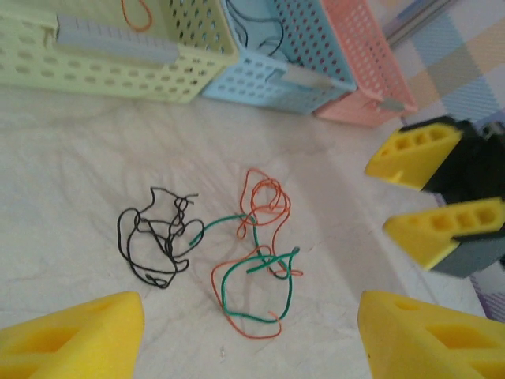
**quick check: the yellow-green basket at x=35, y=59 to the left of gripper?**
yes

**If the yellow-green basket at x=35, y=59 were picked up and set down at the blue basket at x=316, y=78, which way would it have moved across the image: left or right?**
right

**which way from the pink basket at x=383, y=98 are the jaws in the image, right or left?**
left

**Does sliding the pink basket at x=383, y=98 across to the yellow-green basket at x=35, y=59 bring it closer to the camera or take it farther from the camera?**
closer

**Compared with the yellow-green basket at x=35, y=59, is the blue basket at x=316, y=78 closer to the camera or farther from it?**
farther

